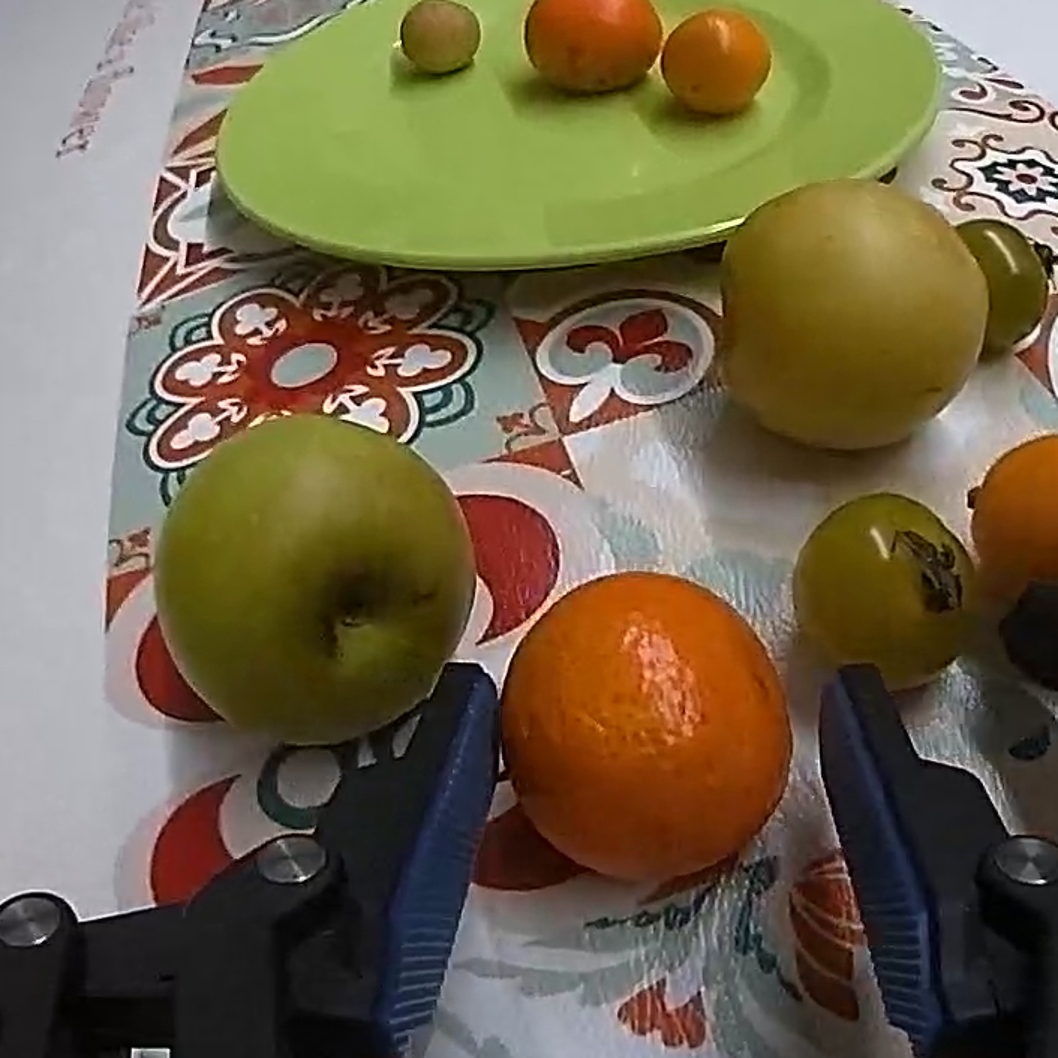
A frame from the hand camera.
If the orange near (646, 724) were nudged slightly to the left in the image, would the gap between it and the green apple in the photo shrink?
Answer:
Yes.
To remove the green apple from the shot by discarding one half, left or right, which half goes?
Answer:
Left.
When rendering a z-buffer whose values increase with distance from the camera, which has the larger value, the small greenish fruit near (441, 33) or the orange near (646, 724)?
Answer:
The small greenish fruit.
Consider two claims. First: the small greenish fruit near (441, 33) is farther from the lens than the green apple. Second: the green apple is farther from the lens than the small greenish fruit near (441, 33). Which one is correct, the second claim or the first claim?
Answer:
The first claim.
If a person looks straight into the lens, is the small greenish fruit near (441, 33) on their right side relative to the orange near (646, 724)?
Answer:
Yes.
